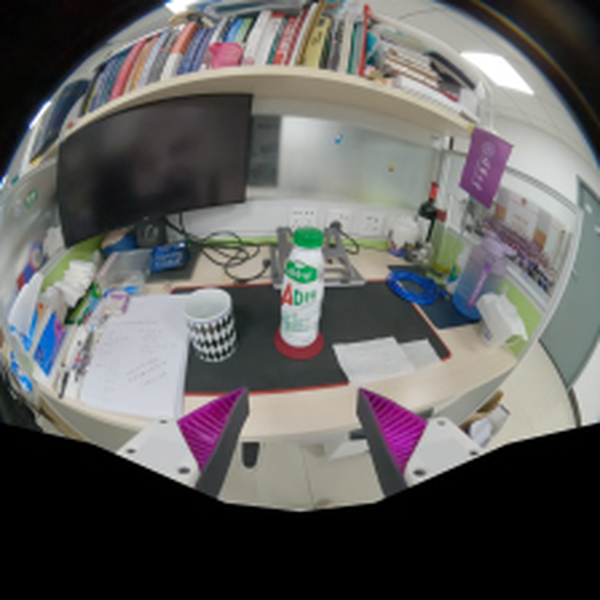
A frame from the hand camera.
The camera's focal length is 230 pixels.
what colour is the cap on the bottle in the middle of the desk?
green
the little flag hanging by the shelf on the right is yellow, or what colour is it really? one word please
purple
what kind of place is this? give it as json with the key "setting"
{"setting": "office desk"}
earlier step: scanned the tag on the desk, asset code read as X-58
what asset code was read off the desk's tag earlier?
the asset code read from the tag was X-58.
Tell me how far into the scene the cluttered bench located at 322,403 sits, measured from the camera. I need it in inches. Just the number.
12.6
